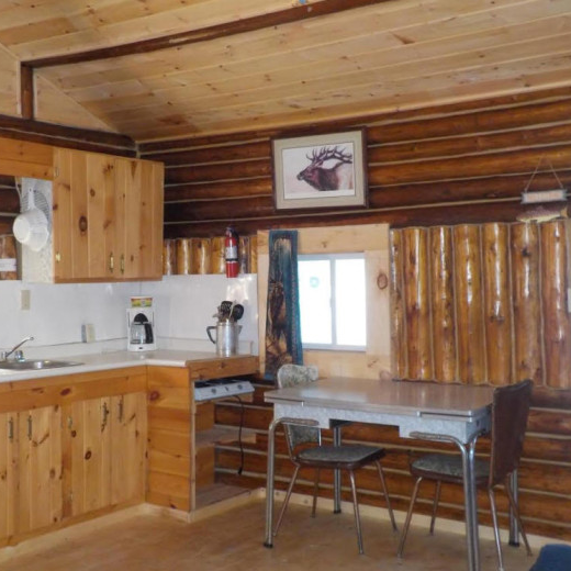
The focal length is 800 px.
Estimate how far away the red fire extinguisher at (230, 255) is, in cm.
550.0
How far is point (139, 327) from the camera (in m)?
5.69
